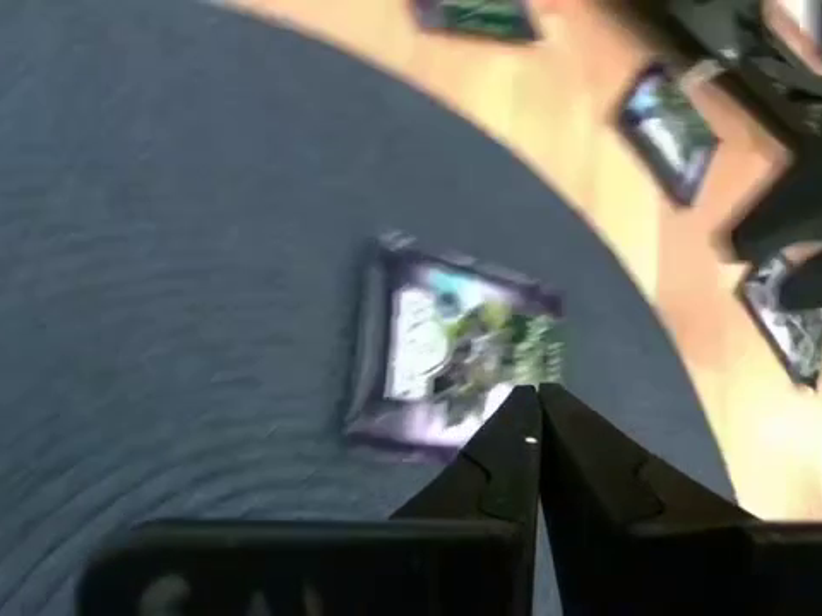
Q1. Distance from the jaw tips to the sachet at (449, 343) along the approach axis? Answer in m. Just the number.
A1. 0.066

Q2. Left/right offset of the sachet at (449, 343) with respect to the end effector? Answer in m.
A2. left: 0.023

